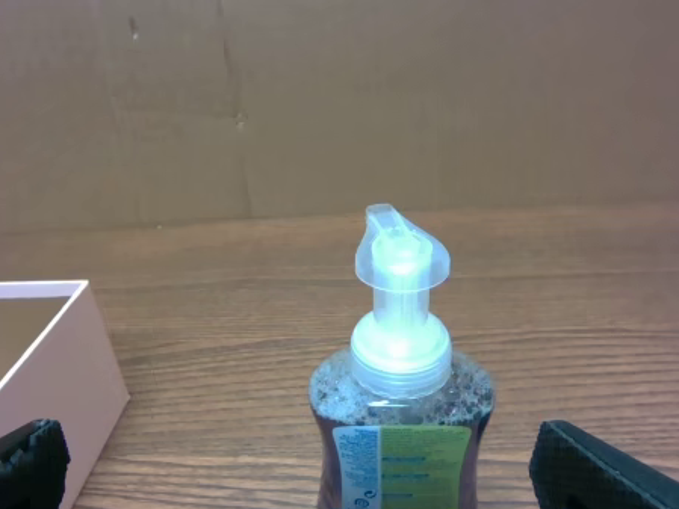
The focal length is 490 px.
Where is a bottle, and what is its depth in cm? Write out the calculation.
Position in the image: (403, 393)
Edge pixels: (313, 373), (487, 373)
Size in the image = 487 − 313 = 174 px
Real size ≈ 7.5 cm
Depth = focal length × real size / size in the image = 490 × 7.5 / 174 = 21.1 cm
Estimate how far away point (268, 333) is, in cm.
42.5
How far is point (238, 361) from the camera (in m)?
0.395
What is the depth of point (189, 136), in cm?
58.5
